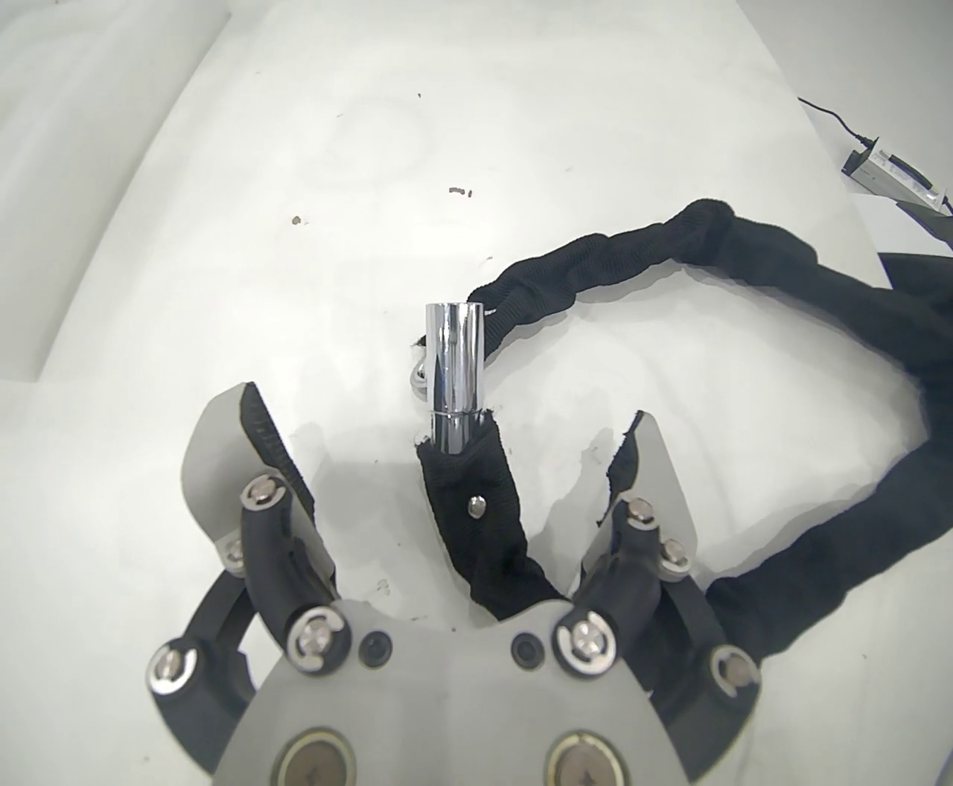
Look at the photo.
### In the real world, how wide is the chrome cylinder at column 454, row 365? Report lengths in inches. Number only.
0.7

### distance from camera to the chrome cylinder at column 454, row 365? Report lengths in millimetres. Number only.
114

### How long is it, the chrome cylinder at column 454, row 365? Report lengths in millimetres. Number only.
48

